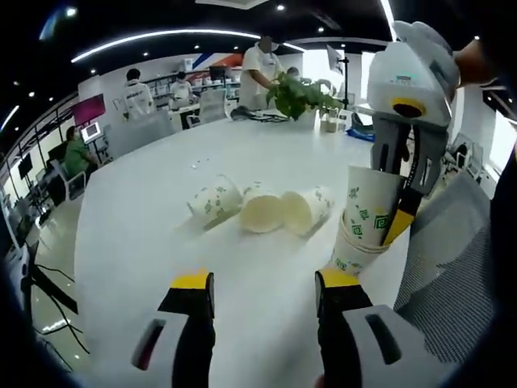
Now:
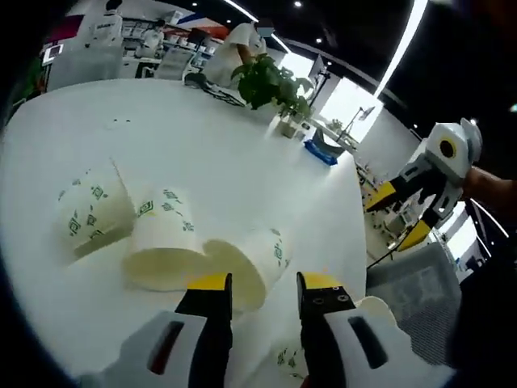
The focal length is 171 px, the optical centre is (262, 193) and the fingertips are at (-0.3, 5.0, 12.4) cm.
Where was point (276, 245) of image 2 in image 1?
[316, 191]
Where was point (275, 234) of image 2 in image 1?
[317, 187]
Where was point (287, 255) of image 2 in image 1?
[328, 198]
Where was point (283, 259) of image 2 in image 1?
[323, 199]
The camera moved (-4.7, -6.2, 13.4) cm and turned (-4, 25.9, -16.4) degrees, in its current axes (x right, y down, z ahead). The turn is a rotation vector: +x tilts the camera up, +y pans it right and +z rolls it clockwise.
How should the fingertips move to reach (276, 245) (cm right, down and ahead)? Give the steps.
In image 1: (316, 191)
Lens distortion: small
Corrected for the turn = (316, 191) rotated by (4, -25.9, 16.4) degrees = (238, 183)
Shift in y = 183 − 245 = -62 px
Pixels from centre = 183 − 193 = -10 px
Depth = (focal length × move down − pixels from centre × move ahead) ÷ shift = (171 × (-6.2) − (-10) × 13.4) ÷ (-62) = (-1060.2 − (-134)) ÷ (-62) = -926.2 ÷ (-62) = 14.9 cm
Right of the camera ≈ 1.2 cm
Down from the camera ≈ 4.7 cm
From the fingertips = (right, down, depth) − fingertips = (1.2, 4.7, 14.9) − (-0.3, 5.0, 12.4) = (1.5, -0.3, 2.5) cm
Would closing now pinch that exact spot? no
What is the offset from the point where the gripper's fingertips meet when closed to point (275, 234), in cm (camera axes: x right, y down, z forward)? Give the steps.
In image 1: (317, 187)
Lens distortion: small
Corrected for the turn = (317, 187) rotated by (4, -25.9, 16.4) degrees = (240, 180)
Shift in y = 180 − 234 = -54 px
Pixels from centre = 180 − 193 = -13 px
Depth = (focal length × move down − pixels from centre × move ahead) ÷ shift = (171 × (-6.2) − (-13) × 13.4) ÷ (-54) = (-1060.2 − (-174.2)) ÷ (-54) = -886 ÷ (-54) = 16.4 cm
Right of the camera ≈ 1.3 cm
Down from the camera ≈ 4.1 cm
From the fingertips = (right, down, depth) − fingertips = (1.3, 4.1, 16.4) − (-0.3, 5.0, 12.4) = (1.6, -0.9, 4.0) cm
Would closing now pinch that exact spot? no
